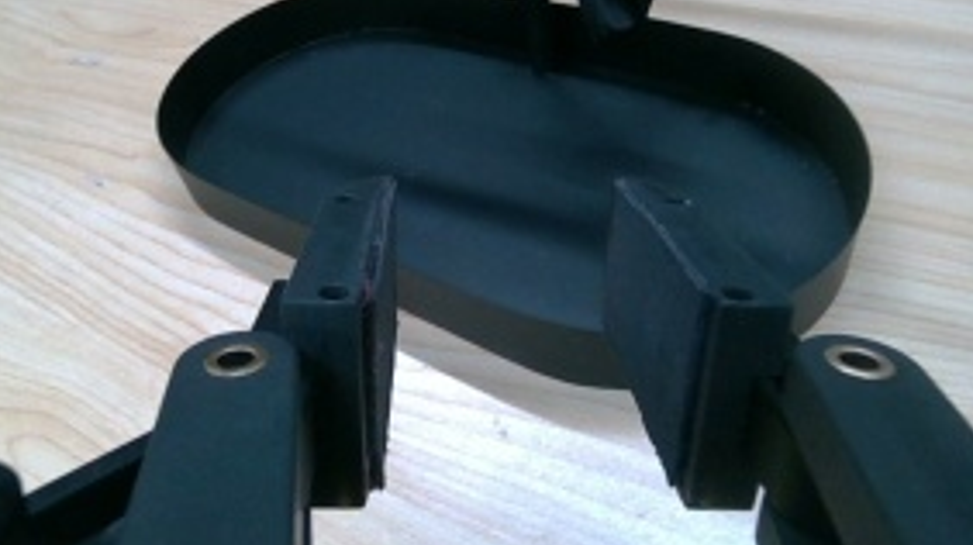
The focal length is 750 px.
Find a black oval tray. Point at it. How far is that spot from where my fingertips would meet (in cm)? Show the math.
Where the fingertips would meet: at (499, 271), depth ≈ 11.2 cm
Black oval tray: at (374, 81), depth ≈ 36.8 cm
Ahead = object depth - fingertip depth = 36.8 - 11.2 = 25.6 cm
Right of the fingertips ≈ -4.0 cm
Down from the fingertips ≈ -7.4 cm
Total distance = sqrt(ahead^2 + right^2 + down^2) = sqrt(25.6^2 + (-4.0)^2 + (-7.4)^2) = 26.9 cm
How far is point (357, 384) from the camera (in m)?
0.075
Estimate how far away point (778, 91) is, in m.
0.284
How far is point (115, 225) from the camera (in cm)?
32.8
